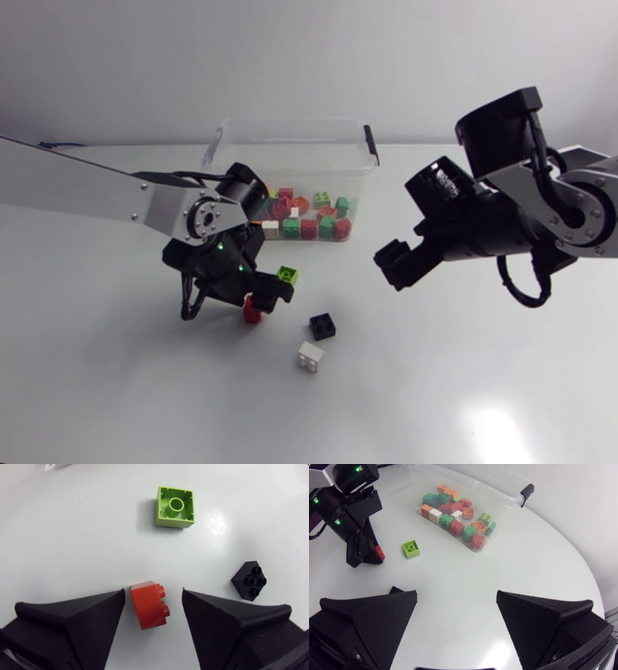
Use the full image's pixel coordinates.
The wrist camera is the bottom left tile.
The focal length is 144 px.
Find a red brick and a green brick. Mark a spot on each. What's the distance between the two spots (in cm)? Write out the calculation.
Red brick: pixel (148, 606), depth ≈ 9.6 cm
Green brick: pixel (175, 507), depth ≈ 12.5 cm
Difference across the image ≈ 8.3 cm
Depth difference = 12.5 - 9.6 = 2.9 cm
Distance = √(difference across the image² + depth difference²) = √(8.3² + 2.9²) = 8.8 cm
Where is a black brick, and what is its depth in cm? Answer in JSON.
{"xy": [248, 581], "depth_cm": 11.9}
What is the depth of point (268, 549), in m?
0.150
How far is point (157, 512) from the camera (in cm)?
11.9
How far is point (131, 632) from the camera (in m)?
0.123
